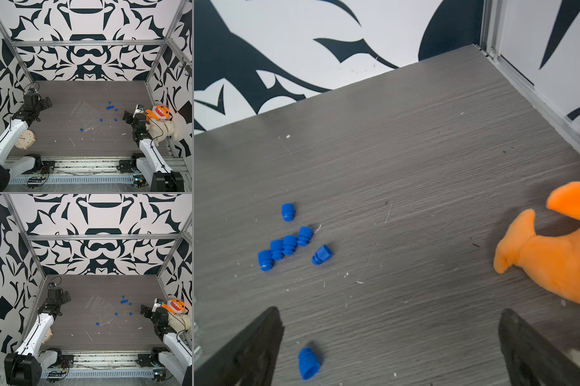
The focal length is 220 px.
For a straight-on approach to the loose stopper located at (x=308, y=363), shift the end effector 8 cm left and 12 cm down.
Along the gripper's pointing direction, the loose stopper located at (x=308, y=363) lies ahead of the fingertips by 5 cm.
